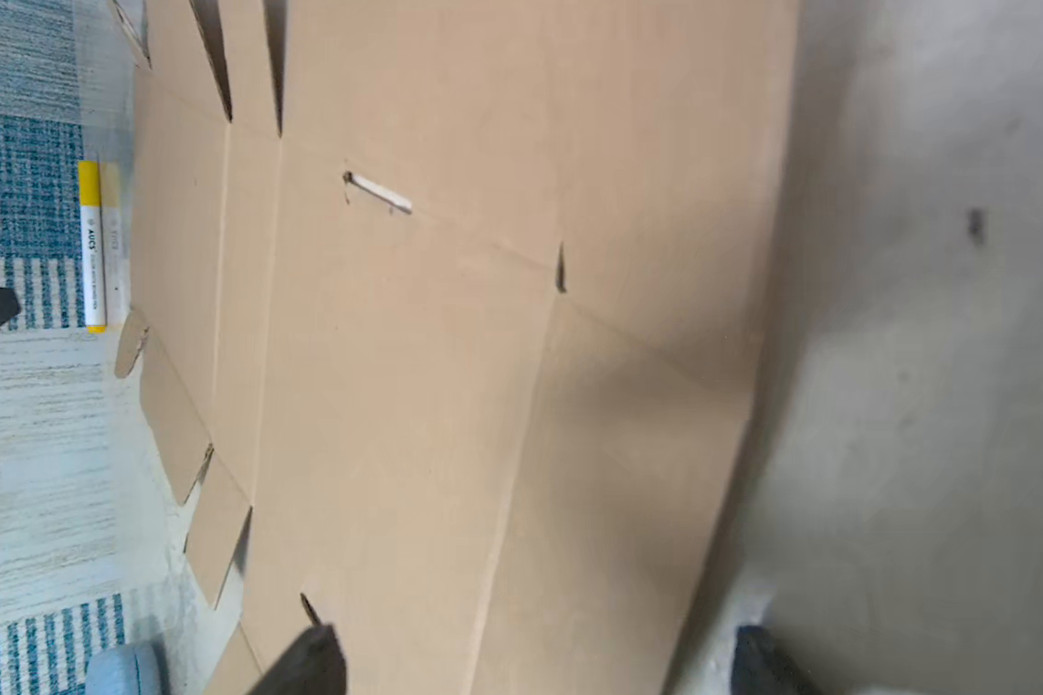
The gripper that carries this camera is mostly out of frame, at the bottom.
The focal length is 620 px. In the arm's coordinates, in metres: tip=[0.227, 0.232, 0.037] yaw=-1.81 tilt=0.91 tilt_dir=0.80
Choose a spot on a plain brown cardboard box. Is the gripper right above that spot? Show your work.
Plain brown cardboard box: at (461, 376)
Where the gripper would land: (639, 614)
Gap right in the picture ~ -0.051 m
Gap up in the picture ~ 0.035 m
Picture right, in the arm's axes = (cos(yaw), sin(yaw)) = (cos(-1.81), sin(-1.81)) = (-0.237, -0.972)
Picture up, in the arm's axes = (-sin(yaw), cos(yaw)) = (0.972, -0.237)
Move = gap right * picture right + gap up * picture up = -0.051 * (-0.237, -0.972) + 0.035 * (0.972, -0.237) = (0.046, 0.041) m
New position = tip + move = (0.227, 0.232) + (0.046, 0.041) = (0.273, 0.273) m
Length of the move = sqrt(0.046**2 + 0.041**2) = 0.062 m
Lined up (within 0.02 m)? 0.062 >= 0.02, so no
